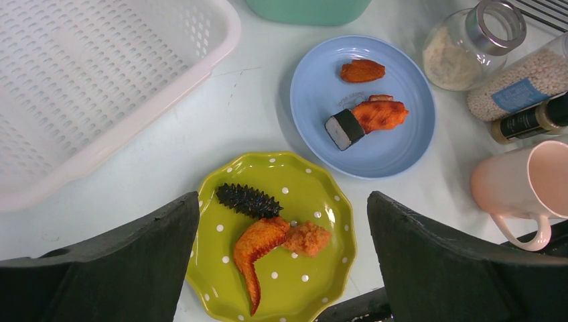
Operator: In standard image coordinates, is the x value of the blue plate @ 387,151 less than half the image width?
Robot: no
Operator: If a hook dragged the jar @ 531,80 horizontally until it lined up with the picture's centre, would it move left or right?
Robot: left
